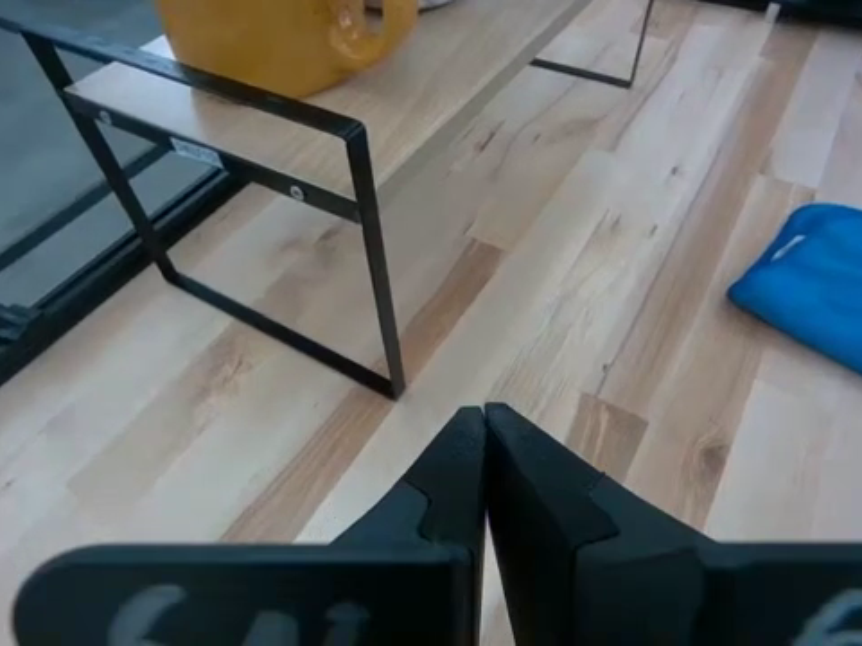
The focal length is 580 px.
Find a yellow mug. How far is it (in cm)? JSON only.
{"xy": [290, 45], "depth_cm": 26.3}
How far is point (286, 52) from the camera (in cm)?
26.5
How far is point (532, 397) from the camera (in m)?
0.35
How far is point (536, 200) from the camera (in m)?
0.46
